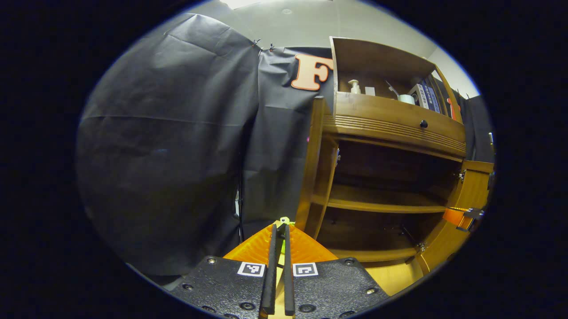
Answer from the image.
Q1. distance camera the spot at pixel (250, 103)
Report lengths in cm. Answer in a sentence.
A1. The camera sees the spot at pixel (250, 103) at a depth of 57.6cm.

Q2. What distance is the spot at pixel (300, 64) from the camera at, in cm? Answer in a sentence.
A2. The spot at pixel (300, 64) lies at roughly 69.8cm from the camera.

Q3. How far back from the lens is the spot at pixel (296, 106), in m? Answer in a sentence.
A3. The camera is separated from the spot at pixel (296, 106) by 0.687m.

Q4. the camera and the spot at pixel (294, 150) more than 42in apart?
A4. no

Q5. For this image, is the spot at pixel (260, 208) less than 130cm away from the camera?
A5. yes

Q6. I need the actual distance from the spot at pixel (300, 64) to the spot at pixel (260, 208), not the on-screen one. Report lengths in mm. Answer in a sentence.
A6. The spot at pixel (300, 64) and the spot at pixel (260, 208) sit about 1017mm from each other.

